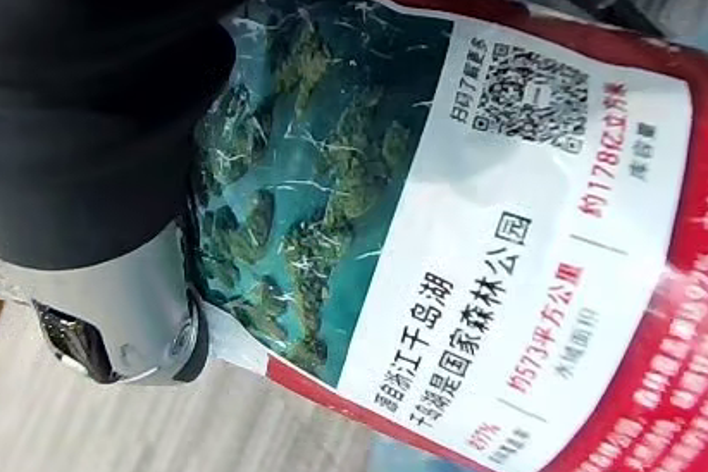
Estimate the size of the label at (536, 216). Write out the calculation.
Physical size ≈ 6.4 cm
Edges: (460, 451), (588, 58)
Size in pixels = √((588 - 460)² + (451 - 58)²) = 413 px
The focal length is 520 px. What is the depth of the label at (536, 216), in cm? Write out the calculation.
Distance = focal length · physical size / size in pixels = 520 · 6.4 / 413 = 8.1 cm
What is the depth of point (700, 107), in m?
0.08
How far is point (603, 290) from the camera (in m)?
0.07
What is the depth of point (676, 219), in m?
0.07
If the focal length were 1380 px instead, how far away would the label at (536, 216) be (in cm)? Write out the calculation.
Distance = focal length · physical size / size in pixels = 1380 · 6.4 / 413 = 21.4 cm
